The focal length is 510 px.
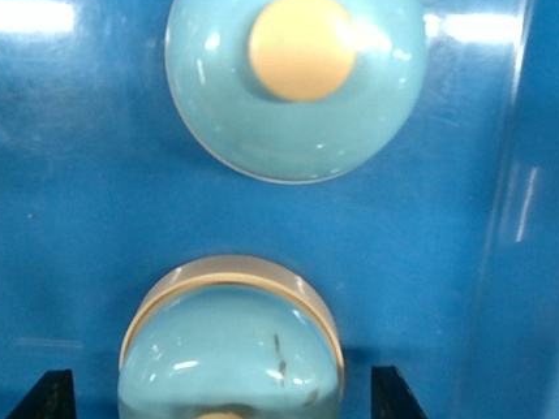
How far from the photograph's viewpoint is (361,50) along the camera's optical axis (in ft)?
0.321

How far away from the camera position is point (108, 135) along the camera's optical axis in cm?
13.9

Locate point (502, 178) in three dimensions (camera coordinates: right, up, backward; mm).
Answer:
(61, 9, -141)

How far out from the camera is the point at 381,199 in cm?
14.4

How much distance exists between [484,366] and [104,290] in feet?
0.374

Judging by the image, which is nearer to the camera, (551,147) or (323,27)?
(323,27)

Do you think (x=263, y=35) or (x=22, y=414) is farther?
(x=22, y=414)

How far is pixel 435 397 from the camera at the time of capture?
16.0 centimetres

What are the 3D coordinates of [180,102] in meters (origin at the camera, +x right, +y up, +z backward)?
(-0.022, 0.024, -0.110)

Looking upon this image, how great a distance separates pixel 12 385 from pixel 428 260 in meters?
0.136

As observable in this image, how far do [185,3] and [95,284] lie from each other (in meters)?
0.088

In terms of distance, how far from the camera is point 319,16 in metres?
0.090

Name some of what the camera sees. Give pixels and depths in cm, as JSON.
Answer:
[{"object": "bell", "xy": [295, 47], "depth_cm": 9.1}]

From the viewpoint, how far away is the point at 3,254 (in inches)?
5.79

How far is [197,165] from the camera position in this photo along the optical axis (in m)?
0.141

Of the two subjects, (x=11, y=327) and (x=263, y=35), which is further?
(x=11, y=327)

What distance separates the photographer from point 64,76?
0.134m
